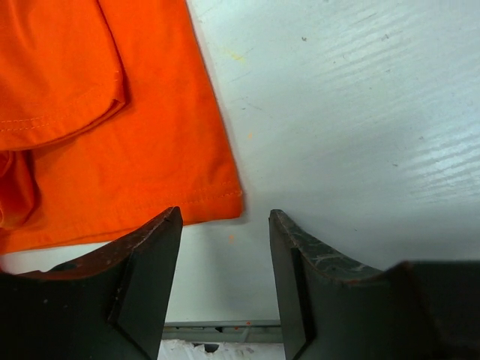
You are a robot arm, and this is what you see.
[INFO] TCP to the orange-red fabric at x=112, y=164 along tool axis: 5 centimeters
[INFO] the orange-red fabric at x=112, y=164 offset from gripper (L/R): left: 8 centimeters
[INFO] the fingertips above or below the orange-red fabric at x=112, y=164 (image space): below
